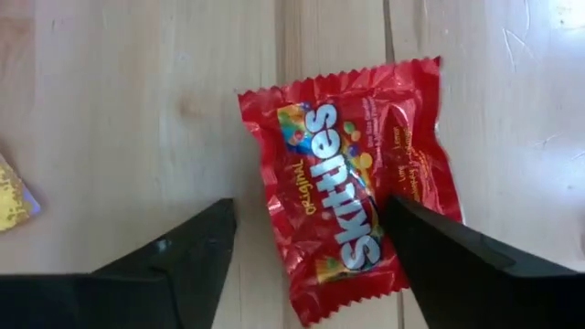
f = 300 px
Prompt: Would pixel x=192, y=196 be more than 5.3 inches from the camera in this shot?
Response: No

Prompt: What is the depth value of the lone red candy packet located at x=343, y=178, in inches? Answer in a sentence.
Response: I'd say 3.5 inches.

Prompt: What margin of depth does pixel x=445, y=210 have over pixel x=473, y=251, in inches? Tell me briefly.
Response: Roughly 1.0 inches.

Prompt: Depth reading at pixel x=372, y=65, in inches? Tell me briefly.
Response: Approximately 4.2 inches.

